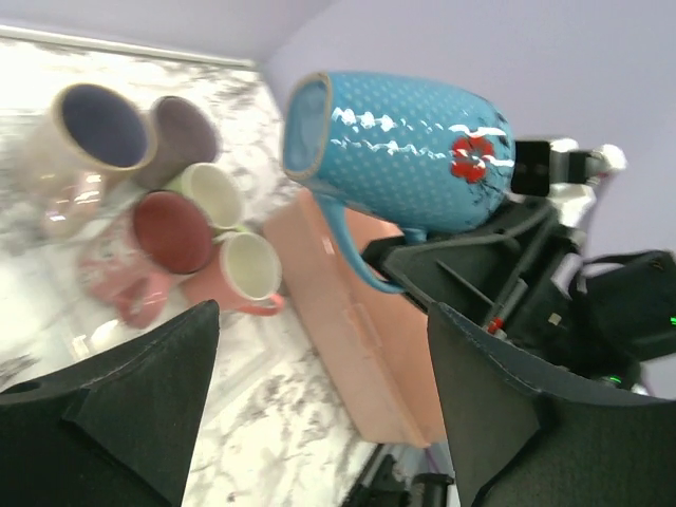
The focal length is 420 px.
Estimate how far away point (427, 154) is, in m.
0.190
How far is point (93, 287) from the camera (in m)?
0.406
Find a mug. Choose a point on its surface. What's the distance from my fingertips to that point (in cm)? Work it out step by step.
Where the fingertips would meet: pixel (322, 311), depth ≈ 14.9 cm
Mug: pixel (412, 152), depth ≈ 18.8 cm
Ahead = object depth - fingertip depth = 18.8 - 14.9 = 3.9 cm
Right of the fingertips ≈ 3.9 cm
Down from the fingertips ≈ -6.7 cm
Total distance = √(ahead² + right² + down²) = √(3.9² + 3.9² + (-6.7)²) = 8.7 cm
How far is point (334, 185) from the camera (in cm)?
19.0
